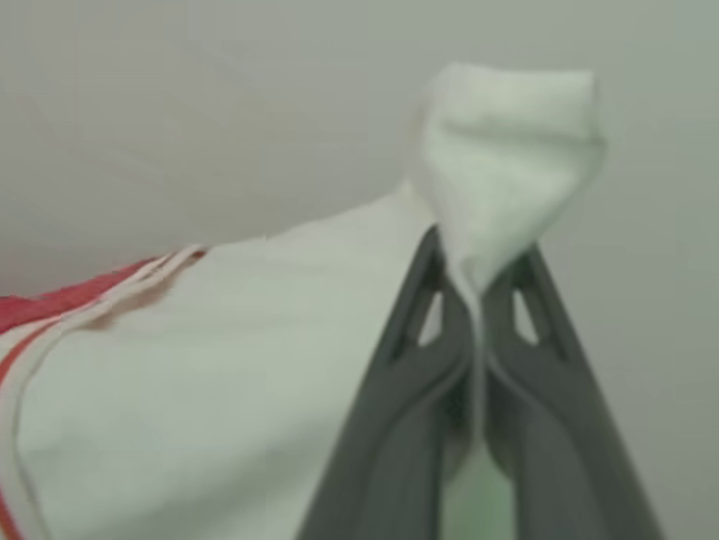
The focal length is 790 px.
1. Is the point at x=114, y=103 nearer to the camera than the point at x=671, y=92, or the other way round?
the point at x=671, y=92
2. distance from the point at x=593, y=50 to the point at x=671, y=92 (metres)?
0.030 m
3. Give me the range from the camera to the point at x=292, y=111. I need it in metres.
0.272 m
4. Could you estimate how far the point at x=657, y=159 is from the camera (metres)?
0.253 m
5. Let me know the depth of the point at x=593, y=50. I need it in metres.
0.239 m
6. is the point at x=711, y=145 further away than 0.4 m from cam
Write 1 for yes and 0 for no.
0
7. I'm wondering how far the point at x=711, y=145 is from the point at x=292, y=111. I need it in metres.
0.143 m
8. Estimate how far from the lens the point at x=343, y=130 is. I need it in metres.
0.272 m
